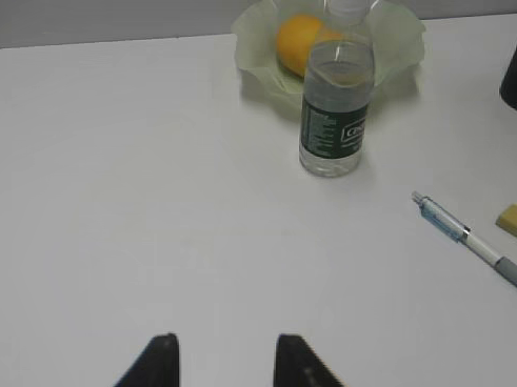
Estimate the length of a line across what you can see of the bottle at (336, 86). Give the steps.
True size ≈ 5.7 cm
Opposite edges: (304, 83), (372, 91)
Size in the image = √((372 - 304)² + (91 - 83)²) = 68 px
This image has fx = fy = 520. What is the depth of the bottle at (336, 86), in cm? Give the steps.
Distance = focal length · true size / size in the image = 520 · 5.7 / 68 = 43.6 cm
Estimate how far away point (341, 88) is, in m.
0.429
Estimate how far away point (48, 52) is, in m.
0.686
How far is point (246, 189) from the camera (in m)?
0.496
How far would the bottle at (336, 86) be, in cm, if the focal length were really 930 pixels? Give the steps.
Distance = focal length · true size / size in the image = 930 · 5.7 / 68 = 78.0 cm
